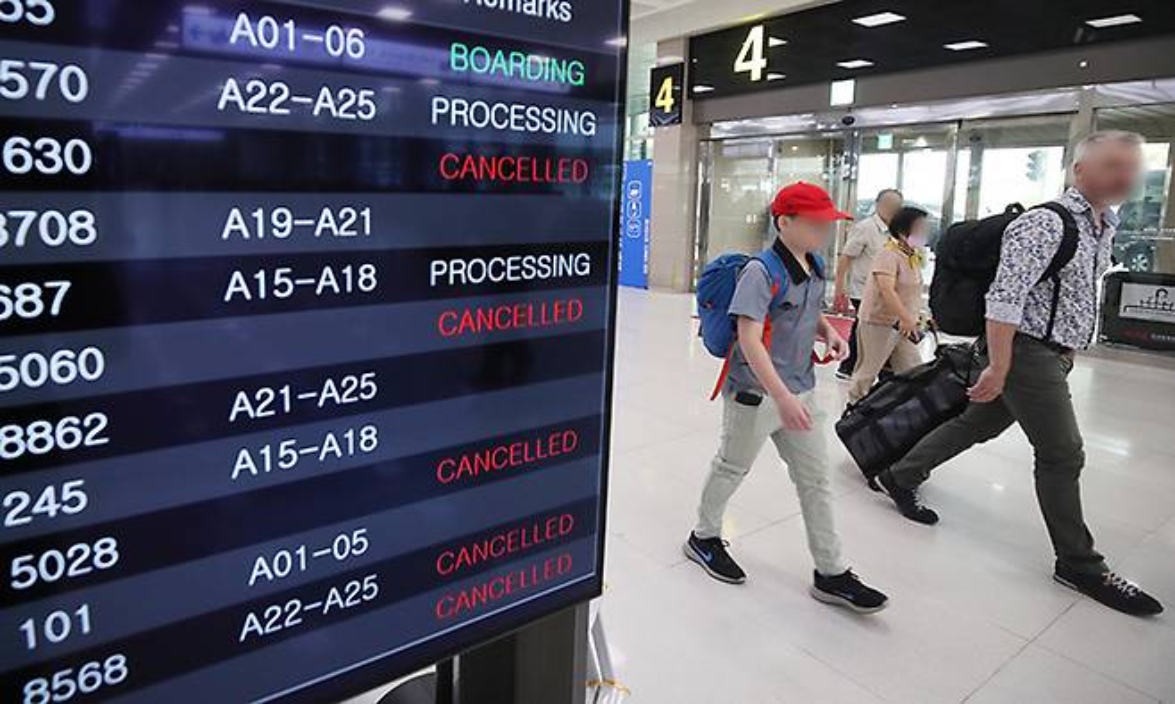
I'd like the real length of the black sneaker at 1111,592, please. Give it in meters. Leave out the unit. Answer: 0.29
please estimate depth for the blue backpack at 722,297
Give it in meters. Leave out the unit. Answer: 2.57
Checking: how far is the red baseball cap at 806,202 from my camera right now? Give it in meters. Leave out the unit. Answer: 2.44
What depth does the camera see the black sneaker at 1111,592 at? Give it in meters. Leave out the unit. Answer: 2.61
